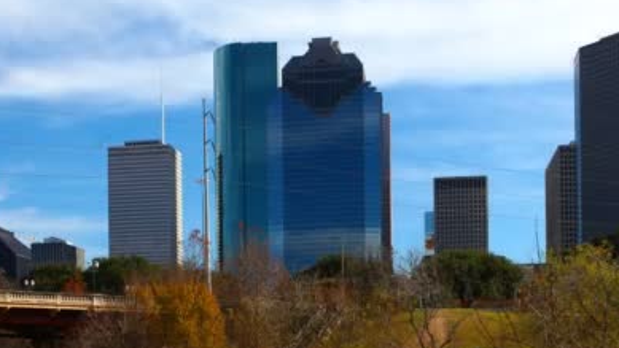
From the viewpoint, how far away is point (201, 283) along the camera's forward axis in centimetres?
7511

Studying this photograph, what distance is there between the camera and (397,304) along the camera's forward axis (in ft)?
185

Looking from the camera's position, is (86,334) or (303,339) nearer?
(303,339)

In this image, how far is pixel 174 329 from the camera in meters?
68.2

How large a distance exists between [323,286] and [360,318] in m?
22.7

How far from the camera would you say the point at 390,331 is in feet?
175

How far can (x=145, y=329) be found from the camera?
69.2m

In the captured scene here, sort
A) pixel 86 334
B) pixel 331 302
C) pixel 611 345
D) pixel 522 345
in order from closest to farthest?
pixel 611 345 < pixel 522 345 < pixel 331 302 < pixel 86 334

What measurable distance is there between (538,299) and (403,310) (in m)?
12.2

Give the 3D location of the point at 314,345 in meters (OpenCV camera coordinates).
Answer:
(0.26, 9.18, 56.72)

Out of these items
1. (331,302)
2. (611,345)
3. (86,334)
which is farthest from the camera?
(86,334)

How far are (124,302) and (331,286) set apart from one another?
597 inches

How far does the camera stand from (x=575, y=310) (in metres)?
44.7

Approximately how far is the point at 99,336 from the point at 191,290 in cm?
707

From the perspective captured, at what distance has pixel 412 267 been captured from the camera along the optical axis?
204 feet

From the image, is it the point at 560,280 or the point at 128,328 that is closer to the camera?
the point at 560,280

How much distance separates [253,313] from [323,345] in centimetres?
624

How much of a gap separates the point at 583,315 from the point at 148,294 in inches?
1392

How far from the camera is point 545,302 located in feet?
149

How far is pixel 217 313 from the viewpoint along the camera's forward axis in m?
69.5

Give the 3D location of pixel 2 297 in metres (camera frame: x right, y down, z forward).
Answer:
(-22.66, 9.18, 79.78)

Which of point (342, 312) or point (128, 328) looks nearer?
point (342, 312)

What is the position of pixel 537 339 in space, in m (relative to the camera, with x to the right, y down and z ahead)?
(9.88, 7.19, 45.68)
